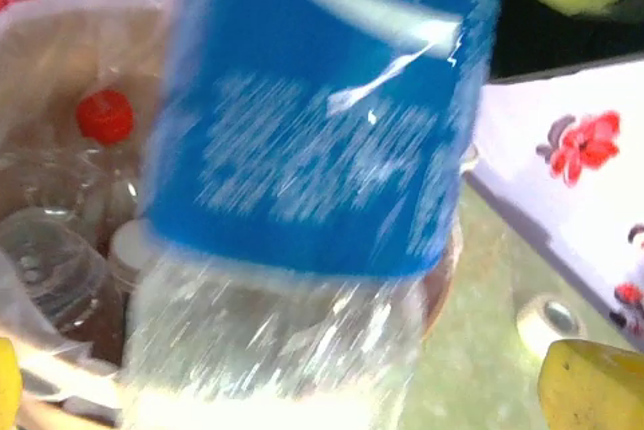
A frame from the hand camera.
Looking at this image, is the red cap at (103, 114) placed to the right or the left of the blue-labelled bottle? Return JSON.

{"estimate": "left"}

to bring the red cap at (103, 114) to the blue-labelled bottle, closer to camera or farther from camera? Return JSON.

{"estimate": "closer"}

